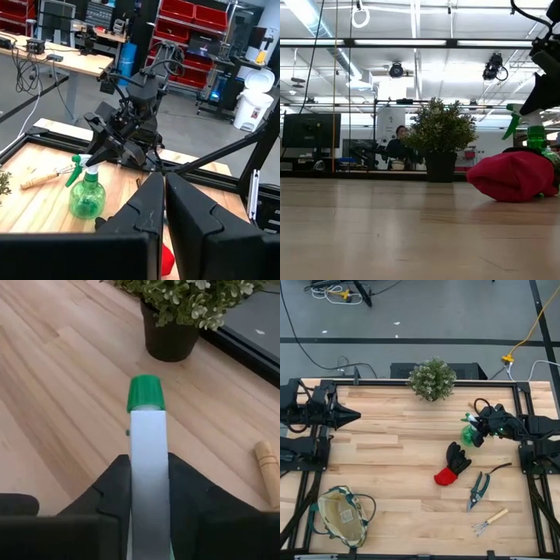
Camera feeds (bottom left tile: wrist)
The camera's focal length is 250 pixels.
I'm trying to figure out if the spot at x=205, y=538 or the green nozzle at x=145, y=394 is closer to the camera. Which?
the spot at x=205, y=538
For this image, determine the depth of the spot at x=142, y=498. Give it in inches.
3.6in
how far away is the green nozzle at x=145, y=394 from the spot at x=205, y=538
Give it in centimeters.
5.8cm
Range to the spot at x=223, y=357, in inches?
14.1in
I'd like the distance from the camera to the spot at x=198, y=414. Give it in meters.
0.303m
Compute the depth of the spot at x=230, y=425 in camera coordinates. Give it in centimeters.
29.8cm
